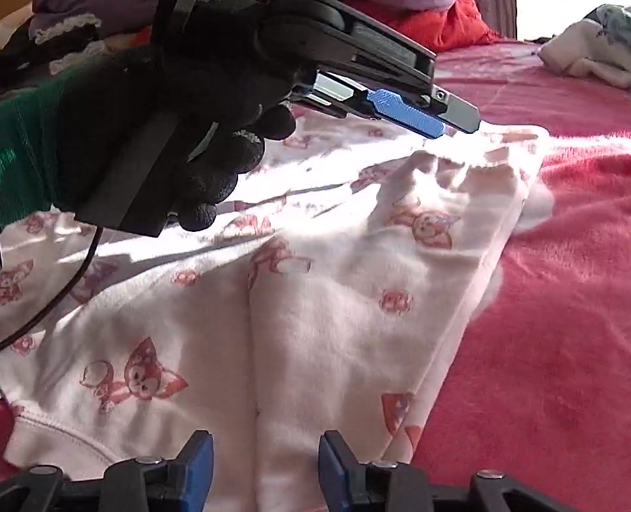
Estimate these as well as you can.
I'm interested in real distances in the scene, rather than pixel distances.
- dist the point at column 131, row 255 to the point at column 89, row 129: 96 millimeters.
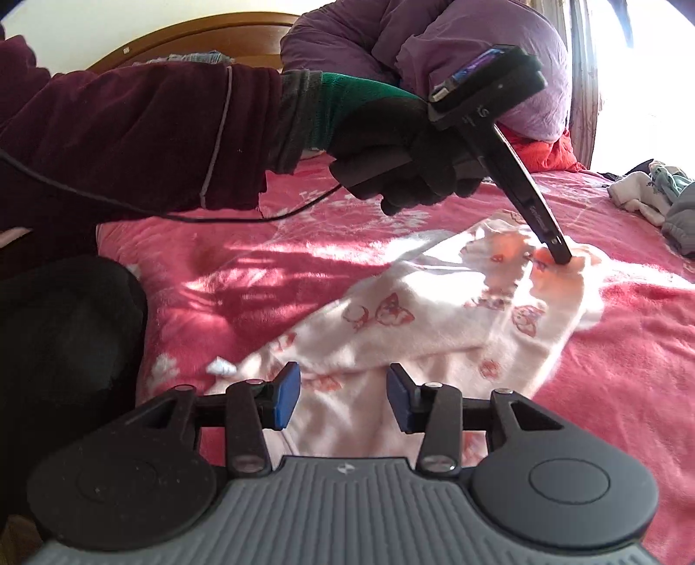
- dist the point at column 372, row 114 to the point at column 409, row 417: 202 millimeters.
